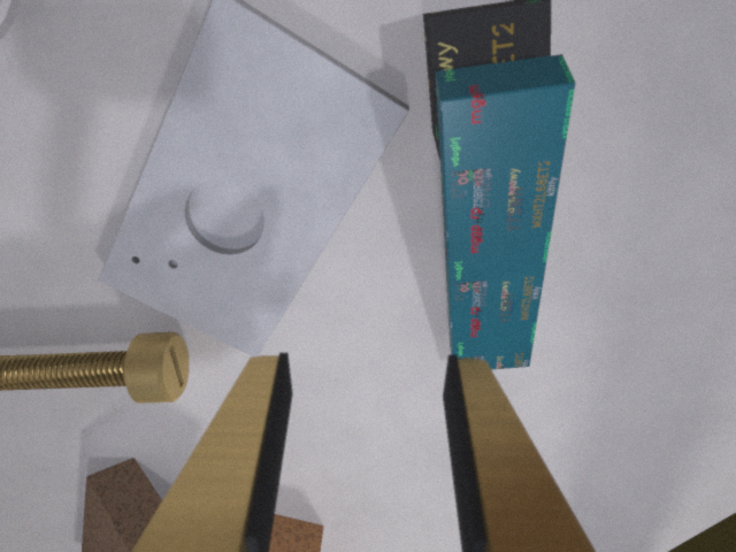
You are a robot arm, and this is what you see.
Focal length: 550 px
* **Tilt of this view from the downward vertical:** 27°
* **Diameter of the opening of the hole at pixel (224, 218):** 3.9 cm
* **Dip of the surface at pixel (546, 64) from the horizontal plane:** 67°
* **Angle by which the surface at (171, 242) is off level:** 0°
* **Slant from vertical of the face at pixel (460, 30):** 90°
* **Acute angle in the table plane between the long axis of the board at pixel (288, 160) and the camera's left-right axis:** 59°
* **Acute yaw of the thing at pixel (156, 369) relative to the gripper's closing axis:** 5°
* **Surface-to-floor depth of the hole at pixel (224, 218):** 0.7 cm
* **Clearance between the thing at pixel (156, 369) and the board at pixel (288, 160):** 1.0 cm
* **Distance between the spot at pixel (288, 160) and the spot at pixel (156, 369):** 12.7 cm
